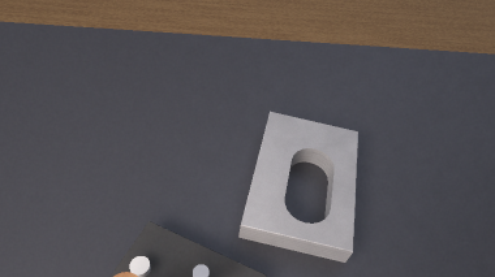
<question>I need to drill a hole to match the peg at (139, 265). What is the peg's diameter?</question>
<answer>about 12 mm</answer>
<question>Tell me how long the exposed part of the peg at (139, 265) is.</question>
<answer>about 6 mm</answer>
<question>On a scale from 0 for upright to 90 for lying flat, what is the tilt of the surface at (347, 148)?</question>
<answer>about 90 degrees</answer>
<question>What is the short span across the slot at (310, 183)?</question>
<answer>about 34 mm</answer>
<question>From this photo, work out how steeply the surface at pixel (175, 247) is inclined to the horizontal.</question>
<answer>about 0 degrees</answer>
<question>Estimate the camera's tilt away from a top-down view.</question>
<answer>about 40 degrees</answer>
